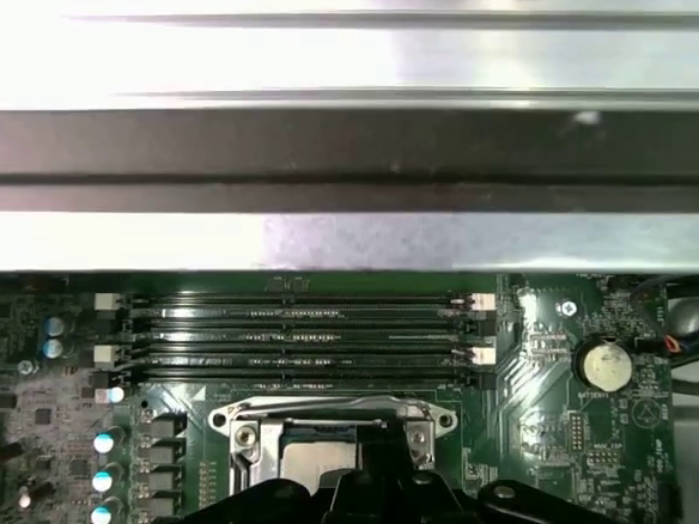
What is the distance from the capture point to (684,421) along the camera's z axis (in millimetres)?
210

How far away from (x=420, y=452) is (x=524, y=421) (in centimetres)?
4.6

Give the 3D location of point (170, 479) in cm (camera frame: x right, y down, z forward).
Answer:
(-7.2, 8.7, 19.0)

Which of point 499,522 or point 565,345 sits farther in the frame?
point 565,345

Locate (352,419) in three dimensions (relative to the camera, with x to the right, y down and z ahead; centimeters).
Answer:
(0.1, 6.4, 19.3)

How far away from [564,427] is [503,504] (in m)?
0.109

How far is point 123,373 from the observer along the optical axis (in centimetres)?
18.8

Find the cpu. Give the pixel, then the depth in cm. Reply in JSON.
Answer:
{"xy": [310, 456], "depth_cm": 18.9}

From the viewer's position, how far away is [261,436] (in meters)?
0.191

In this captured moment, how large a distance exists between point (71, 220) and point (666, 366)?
225 millimetres

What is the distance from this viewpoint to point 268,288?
0.200m

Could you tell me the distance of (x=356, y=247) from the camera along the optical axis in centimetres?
5.2

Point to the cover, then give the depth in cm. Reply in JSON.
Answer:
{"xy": [243, 422], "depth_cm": 19.3}

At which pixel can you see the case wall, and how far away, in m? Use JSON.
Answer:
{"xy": [357, 147], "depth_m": 0.052}

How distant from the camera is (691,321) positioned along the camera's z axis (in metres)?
0.213

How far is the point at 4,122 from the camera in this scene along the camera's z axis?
0.053 meters

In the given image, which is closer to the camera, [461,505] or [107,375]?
[461,505]

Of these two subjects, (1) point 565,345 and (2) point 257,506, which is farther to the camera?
(1) point 565,345

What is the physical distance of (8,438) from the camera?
0.651ft

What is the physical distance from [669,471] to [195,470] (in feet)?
0.647
